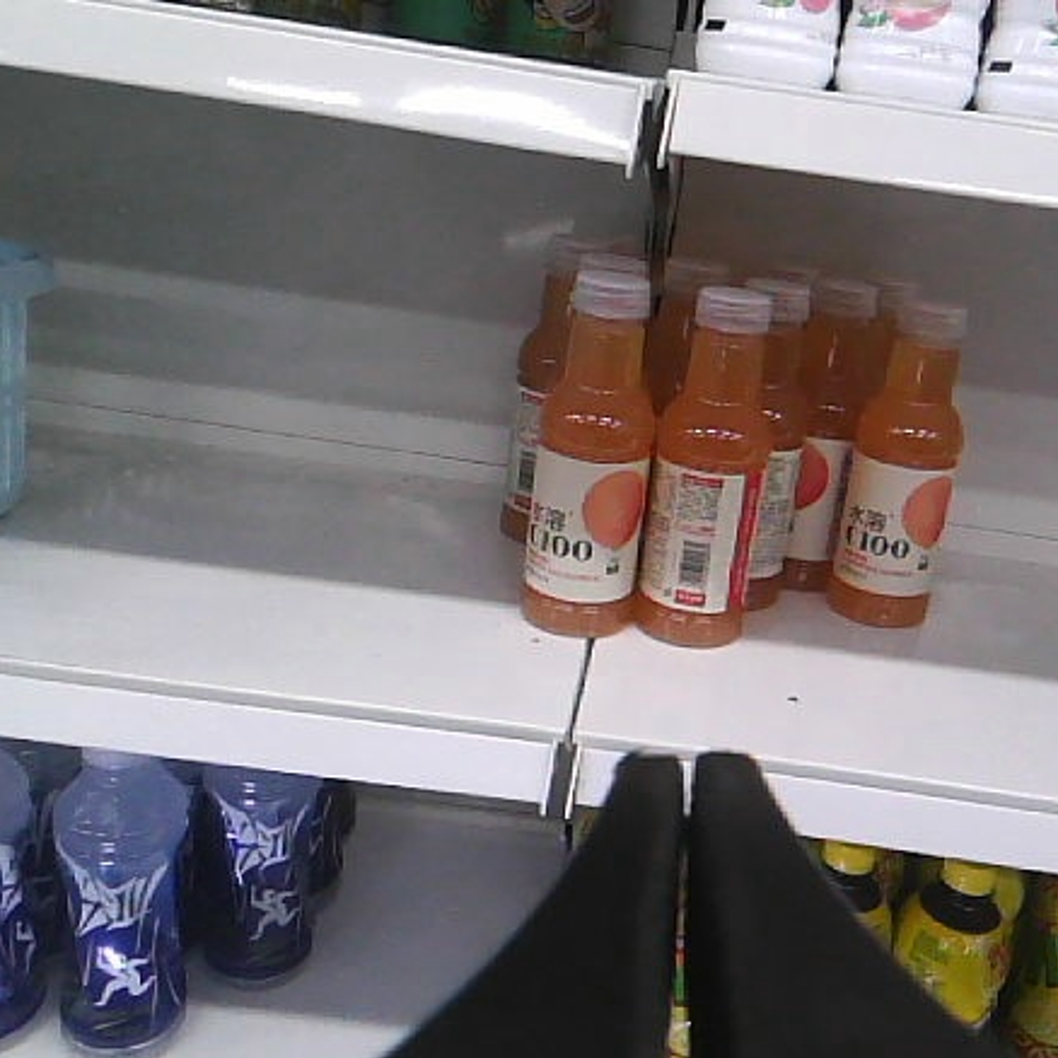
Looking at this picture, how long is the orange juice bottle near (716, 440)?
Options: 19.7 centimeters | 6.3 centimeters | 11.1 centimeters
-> 19.7 centimeters
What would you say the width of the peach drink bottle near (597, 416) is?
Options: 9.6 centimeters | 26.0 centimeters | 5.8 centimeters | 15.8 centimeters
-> 5.8 centimeters
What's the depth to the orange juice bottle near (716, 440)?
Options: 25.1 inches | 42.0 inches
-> 25.1 inches
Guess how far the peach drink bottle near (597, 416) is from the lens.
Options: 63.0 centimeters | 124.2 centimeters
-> 63.0 centimeters
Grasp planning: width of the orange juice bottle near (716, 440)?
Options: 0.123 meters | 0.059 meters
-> 0.059 meters
